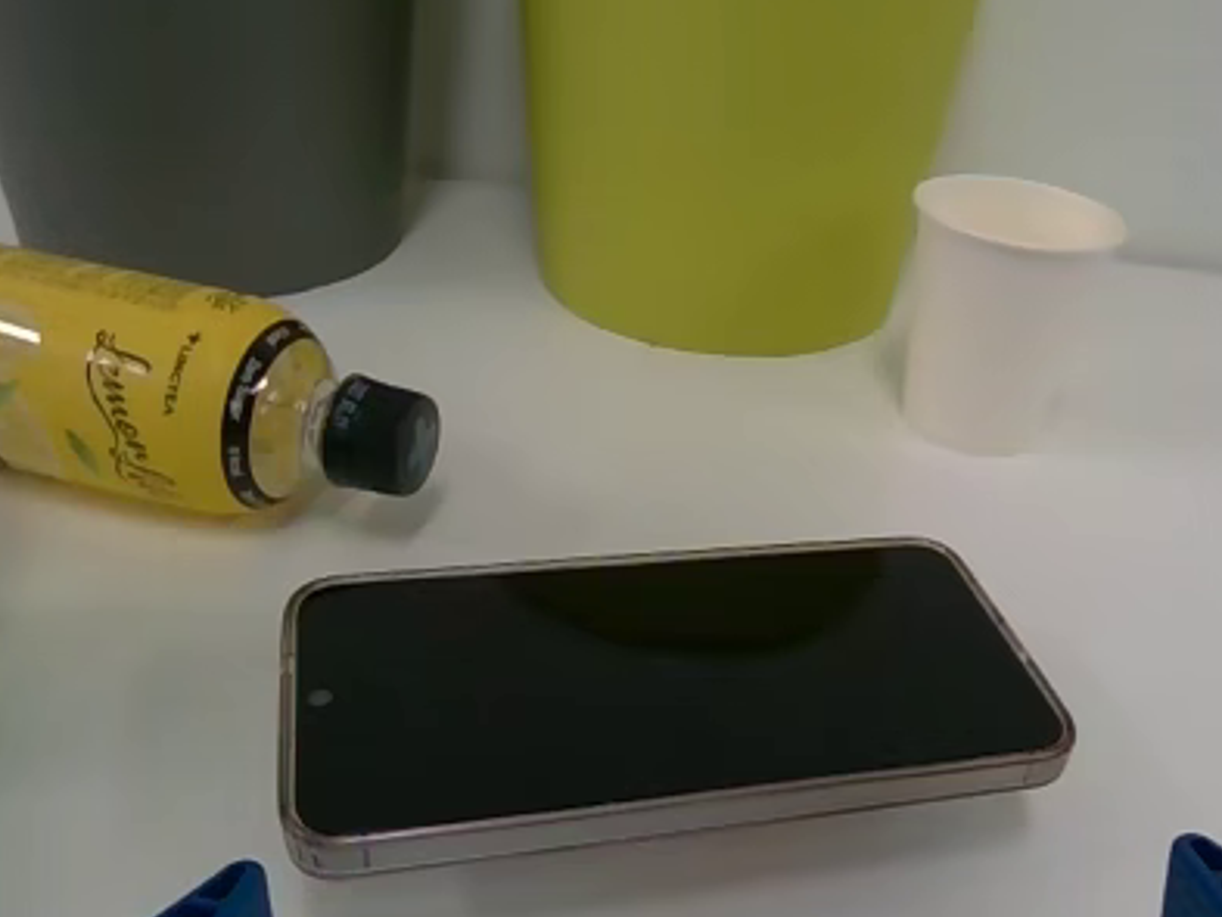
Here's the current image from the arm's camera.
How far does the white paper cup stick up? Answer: around 84 mm
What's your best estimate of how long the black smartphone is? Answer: around 162 mm
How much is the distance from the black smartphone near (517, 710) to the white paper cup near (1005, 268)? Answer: around 228 mm
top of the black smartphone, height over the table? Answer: around 40 mm
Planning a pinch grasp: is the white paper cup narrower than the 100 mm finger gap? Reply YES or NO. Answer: YES
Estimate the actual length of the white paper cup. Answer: around 98 mm
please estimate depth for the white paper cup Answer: around 390 mm
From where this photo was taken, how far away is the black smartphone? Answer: around 248 mm
